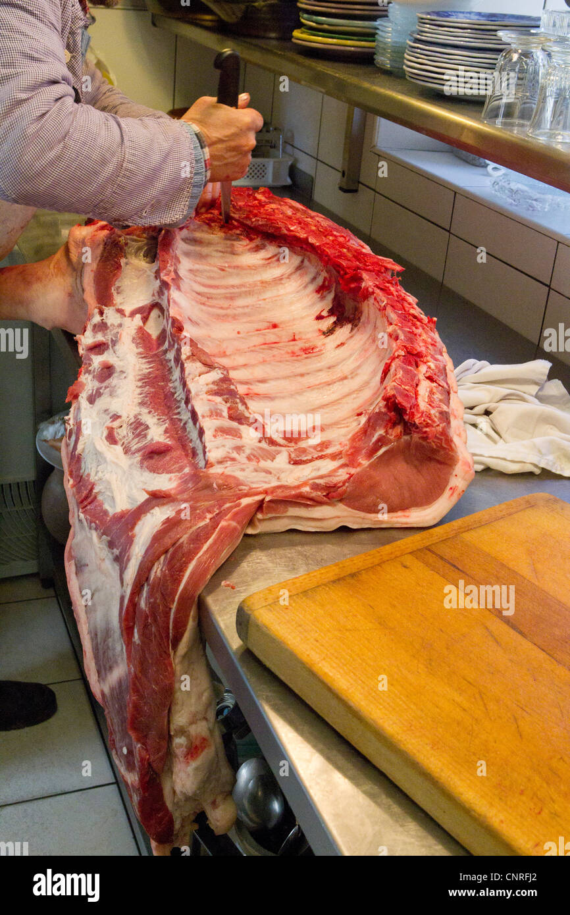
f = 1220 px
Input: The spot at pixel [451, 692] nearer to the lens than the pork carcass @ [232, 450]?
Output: yes
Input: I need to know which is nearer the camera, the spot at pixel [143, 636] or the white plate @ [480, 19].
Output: the spot at pixel [143, 636]
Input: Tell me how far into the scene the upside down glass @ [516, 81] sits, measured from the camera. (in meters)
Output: ~1.92 metres
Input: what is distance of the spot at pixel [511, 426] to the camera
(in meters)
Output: ~2.11 metres
